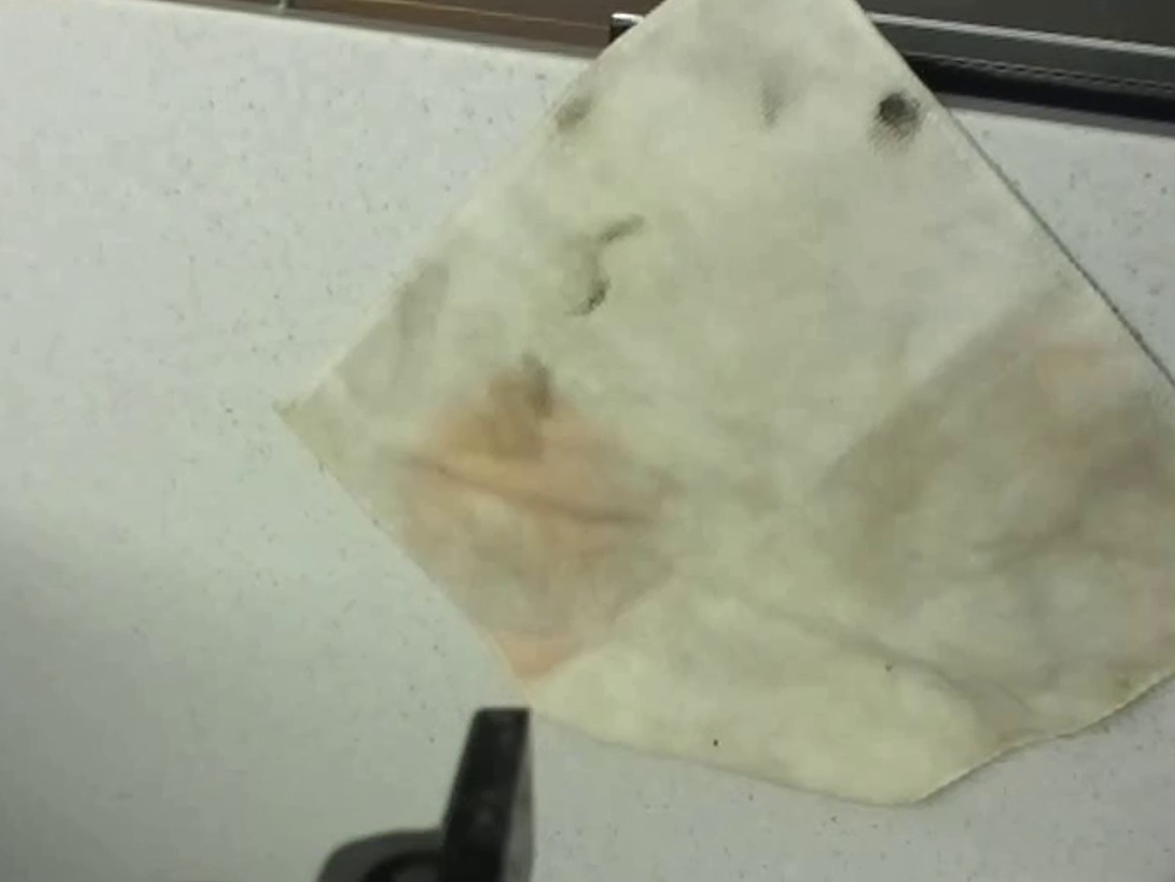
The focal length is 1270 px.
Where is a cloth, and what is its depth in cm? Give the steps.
Position in the image: (791, 377)
Opposite edges: (519, 149), (1024, 748)
Span in the image = sqrt((1024 - 519)^2 + (748 - 149)^2) = 783 px
Physical span: about 28.7 cm
Depth = focal length * physical span / span in the image = 1270 * 28.7 / 783 = 46.6 cm
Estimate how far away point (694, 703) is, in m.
0.53
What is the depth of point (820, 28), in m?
0.39
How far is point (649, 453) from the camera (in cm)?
48.0
